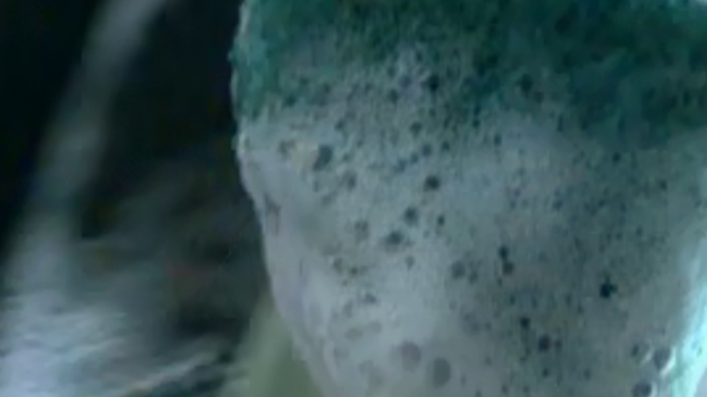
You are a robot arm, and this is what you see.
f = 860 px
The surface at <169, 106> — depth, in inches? About 4.5 inches.
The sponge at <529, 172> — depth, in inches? About 3.0 inches.
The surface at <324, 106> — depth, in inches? About 3.1 inches.
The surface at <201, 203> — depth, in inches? About 4.5 inches.
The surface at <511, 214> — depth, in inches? About 3.0 inches.
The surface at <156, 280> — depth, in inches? About 4.5 inches.
